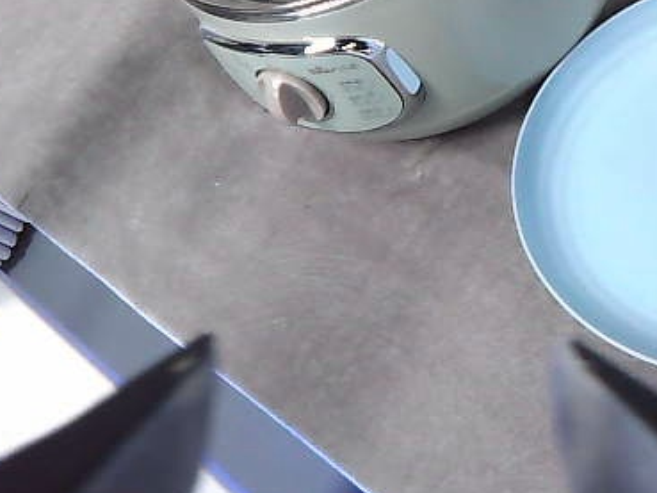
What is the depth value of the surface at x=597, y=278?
Approximately 37cm.
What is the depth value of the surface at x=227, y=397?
Approximately 47cm.
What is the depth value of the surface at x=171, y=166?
Approximately 55cm.
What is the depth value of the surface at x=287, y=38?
Approximately 36cm.
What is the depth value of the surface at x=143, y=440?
Approximately 10cm.
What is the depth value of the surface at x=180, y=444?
Approximately 12cm.
